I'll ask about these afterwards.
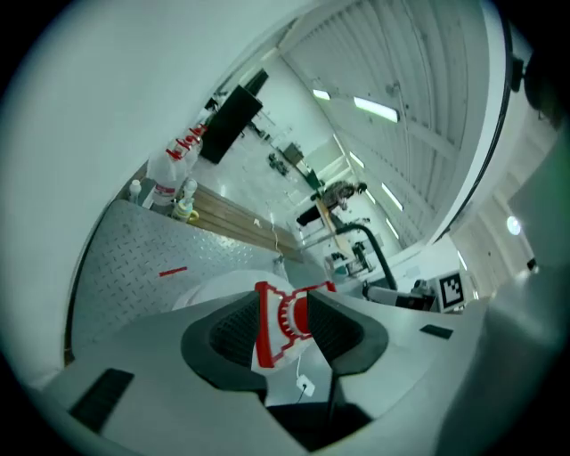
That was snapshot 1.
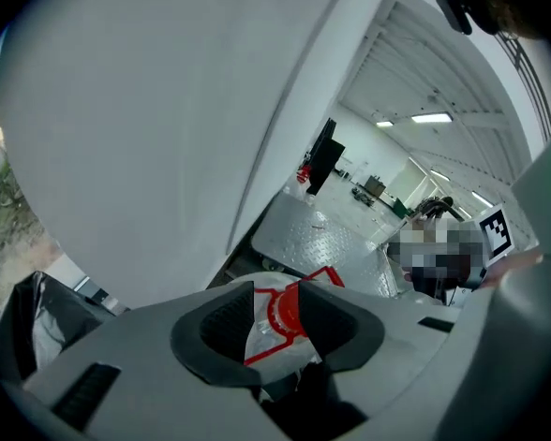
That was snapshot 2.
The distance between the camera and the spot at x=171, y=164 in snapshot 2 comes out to 11 centimeters.
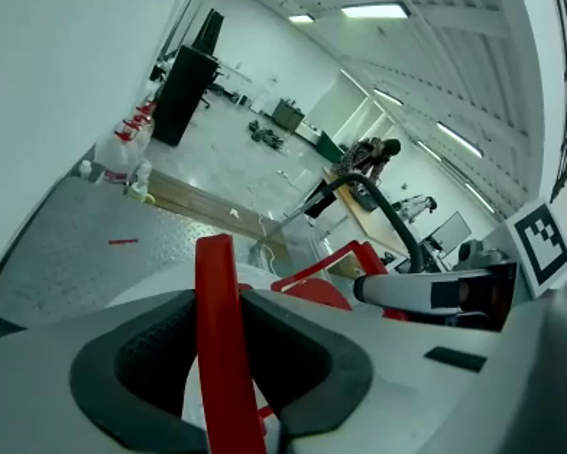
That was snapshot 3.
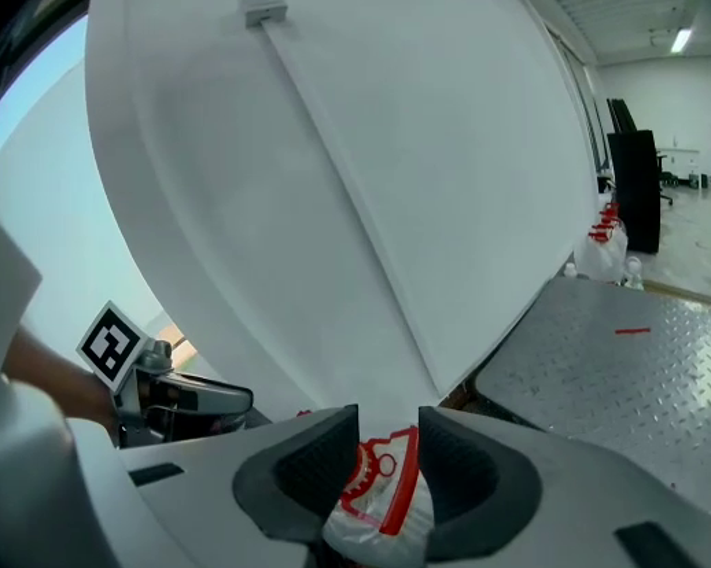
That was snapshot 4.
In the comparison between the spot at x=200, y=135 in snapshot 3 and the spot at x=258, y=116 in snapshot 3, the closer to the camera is the spot at x=200, y=135 in snapshot 3.
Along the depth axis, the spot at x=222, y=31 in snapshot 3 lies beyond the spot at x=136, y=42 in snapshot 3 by 309 centimeters.
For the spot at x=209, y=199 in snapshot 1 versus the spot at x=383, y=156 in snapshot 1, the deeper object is the spot at x=383, y=156 in snapshot 1.
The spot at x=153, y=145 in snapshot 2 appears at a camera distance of 8 centimeters.
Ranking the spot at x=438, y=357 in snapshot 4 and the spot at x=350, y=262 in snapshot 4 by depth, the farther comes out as the spot at x=438, y=357 in snapshot 4.
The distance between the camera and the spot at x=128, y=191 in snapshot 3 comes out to 99 centimeters.
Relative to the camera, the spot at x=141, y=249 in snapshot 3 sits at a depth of 72 centimeters.
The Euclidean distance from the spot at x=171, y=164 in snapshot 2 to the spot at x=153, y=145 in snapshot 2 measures 3 centimeters.
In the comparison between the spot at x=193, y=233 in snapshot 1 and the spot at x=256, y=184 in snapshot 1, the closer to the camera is the spot at x=193, y=233 in snapshot 1.
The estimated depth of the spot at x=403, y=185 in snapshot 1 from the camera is 304 centimeters.
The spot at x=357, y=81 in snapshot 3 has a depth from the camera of 573 centimeters.
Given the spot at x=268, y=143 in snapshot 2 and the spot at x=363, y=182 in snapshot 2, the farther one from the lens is the spot at x=363, y=182 in snapshot 2.
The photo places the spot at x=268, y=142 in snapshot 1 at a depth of 503 centimeters.
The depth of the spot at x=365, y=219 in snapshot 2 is 302 centimeters.
